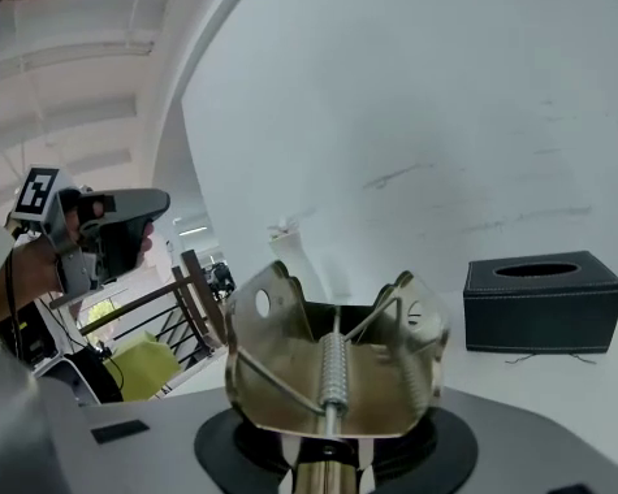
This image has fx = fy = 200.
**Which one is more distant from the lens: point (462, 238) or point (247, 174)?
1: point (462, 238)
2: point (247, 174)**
2

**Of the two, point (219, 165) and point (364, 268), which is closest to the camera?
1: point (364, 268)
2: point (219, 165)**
1

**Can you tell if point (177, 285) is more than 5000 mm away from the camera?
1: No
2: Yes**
1

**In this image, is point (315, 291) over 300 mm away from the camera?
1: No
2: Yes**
2

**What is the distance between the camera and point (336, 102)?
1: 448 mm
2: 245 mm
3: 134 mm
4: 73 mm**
1

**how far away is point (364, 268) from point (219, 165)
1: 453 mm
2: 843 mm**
2

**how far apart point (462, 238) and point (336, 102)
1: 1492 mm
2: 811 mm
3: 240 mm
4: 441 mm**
4

